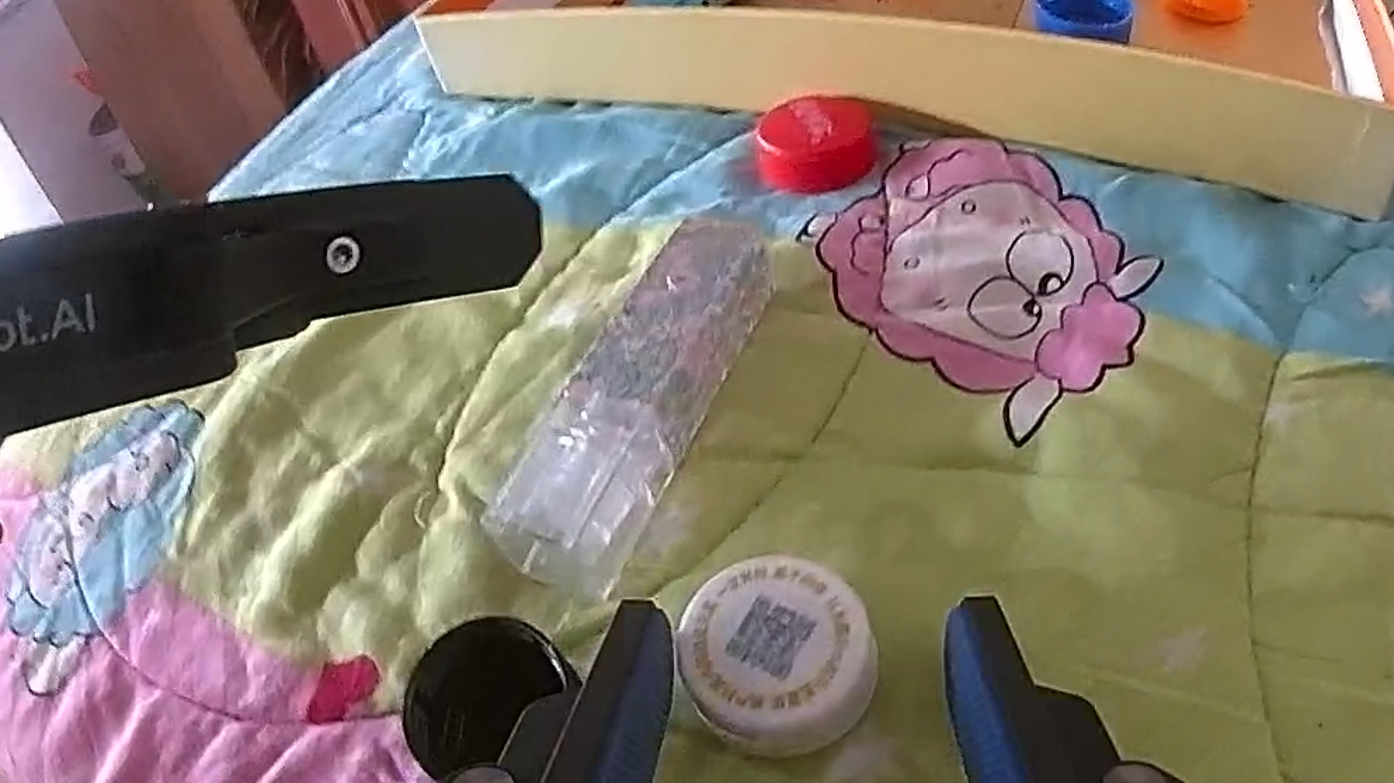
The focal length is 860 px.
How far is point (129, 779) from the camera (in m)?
0.124
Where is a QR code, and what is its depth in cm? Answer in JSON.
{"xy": [772, 632], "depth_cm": 12.5}
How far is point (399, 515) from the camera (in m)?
0.161
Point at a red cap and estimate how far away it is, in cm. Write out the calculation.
Location: (812, 143)
Edges: (755, 144), (875, 144)
Span in the image = 875 − 755 = 120 px
Real span ≈ 2.9 cm
Depth = focal length × real span ÷ span in the image = 860 × 2.9 ÷ 120 = 20.8 cm
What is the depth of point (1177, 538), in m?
0.138
